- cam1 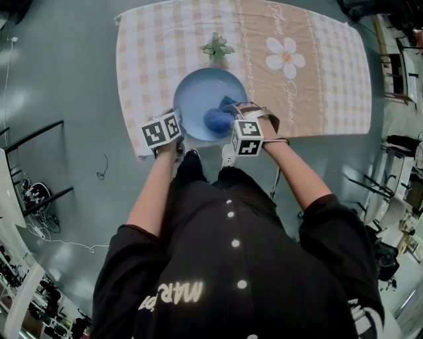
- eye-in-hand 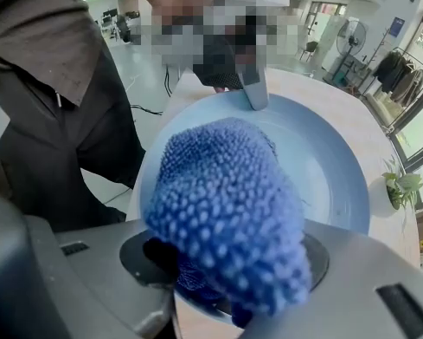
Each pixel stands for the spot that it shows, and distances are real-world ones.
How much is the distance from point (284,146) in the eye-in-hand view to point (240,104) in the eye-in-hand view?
It comes to 8.7 centimeters.
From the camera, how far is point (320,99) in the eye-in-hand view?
22.3 centimeters, roughly.
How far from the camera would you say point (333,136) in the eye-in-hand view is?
About 13.6 centimeters.
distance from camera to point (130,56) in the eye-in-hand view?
It's about 184.5 centimeters away.
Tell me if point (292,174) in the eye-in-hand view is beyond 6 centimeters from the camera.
yep
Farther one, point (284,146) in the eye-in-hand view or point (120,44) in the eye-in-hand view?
Point (120,44) in the eye-in-hand view is further away.
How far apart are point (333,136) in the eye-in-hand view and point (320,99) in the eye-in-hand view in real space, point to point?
Roughly 17.4 centimeters in a straight line.
